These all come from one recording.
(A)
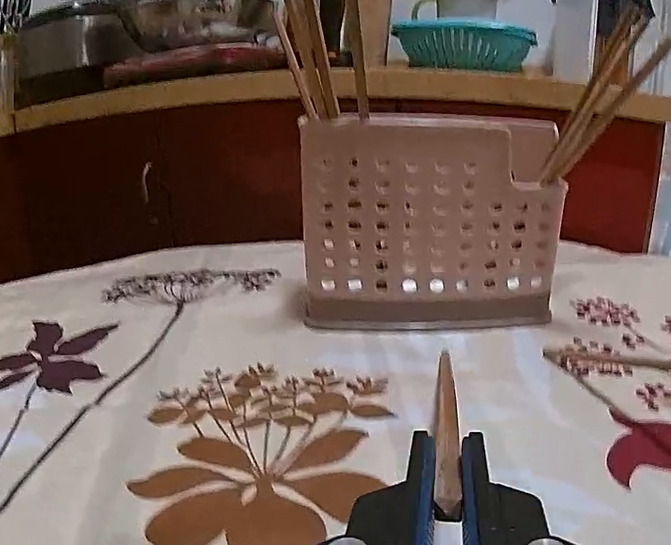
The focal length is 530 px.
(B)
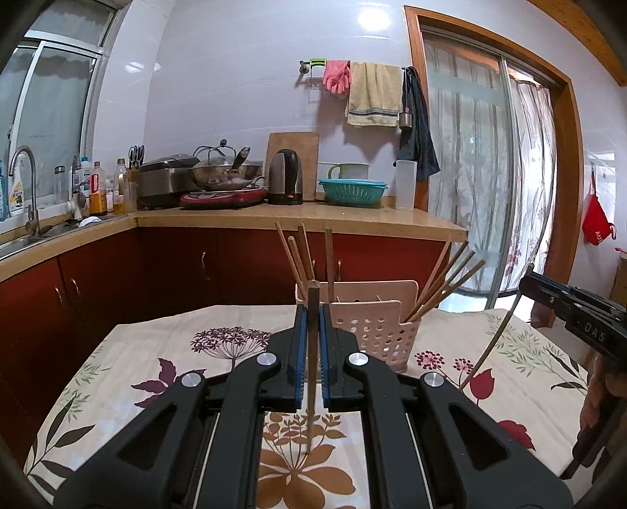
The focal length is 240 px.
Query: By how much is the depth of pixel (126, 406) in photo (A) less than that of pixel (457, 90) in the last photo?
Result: 80.7 cm
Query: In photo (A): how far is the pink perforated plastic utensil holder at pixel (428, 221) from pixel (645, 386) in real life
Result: ~17.9 cm
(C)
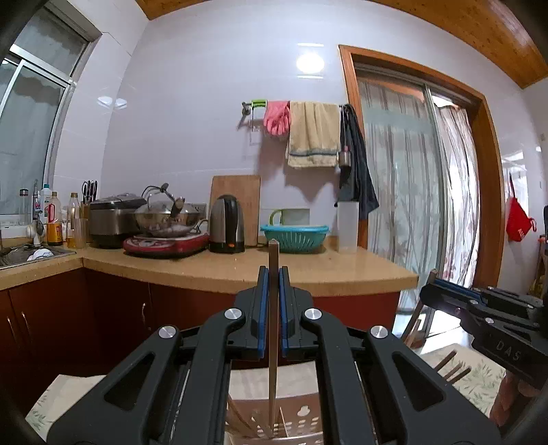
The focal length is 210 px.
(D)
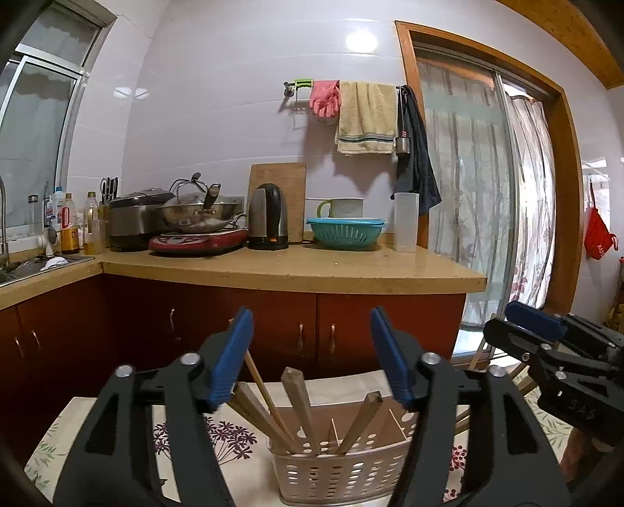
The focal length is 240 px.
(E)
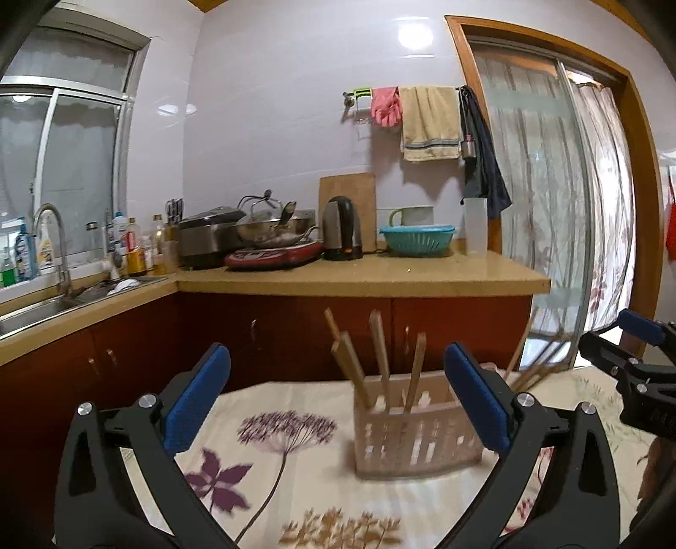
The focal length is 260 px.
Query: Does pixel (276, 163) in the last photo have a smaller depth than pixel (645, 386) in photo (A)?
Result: No
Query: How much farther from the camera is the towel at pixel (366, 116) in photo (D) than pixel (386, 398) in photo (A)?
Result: 59.0 cm
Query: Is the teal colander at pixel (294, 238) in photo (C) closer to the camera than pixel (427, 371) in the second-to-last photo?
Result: No
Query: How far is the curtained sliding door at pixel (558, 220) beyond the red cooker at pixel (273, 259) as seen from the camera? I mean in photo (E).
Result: ~22.9 cm
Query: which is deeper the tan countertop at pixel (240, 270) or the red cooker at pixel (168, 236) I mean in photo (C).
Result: The red cooker
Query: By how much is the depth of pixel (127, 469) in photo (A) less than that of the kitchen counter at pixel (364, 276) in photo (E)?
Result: 41.1 cm
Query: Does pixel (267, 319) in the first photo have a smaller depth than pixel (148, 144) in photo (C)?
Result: Yes
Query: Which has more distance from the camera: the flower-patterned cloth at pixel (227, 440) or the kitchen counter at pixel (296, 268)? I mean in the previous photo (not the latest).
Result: The kitchen counter
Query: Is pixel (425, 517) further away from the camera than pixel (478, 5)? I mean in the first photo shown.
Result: No
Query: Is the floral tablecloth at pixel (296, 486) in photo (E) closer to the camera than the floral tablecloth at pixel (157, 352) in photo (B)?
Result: Yes
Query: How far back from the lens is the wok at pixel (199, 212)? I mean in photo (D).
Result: ~70.7 cm
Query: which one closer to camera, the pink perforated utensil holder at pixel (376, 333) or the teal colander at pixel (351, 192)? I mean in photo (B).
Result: The pink perforated utensil holder
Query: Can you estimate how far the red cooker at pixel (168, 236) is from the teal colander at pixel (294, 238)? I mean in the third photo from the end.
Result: ~48.5 cm
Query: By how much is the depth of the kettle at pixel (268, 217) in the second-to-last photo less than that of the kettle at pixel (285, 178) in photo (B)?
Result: 12.3 cm
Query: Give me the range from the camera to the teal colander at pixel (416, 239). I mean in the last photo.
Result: ~85.9 cm
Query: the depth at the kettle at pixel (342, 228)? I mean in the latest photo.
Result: ~90.0 cm
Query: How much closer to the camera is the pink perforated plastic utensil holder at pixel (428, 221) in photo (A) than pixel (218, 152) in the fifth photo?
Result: 95.1 cm
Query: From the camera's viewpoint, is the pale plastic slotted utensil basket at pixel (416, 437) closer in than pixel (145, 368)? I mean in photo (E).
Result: Yes
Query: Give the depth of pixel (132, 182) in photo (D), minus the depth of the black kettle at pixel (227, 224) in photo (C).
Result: 32.7 cm
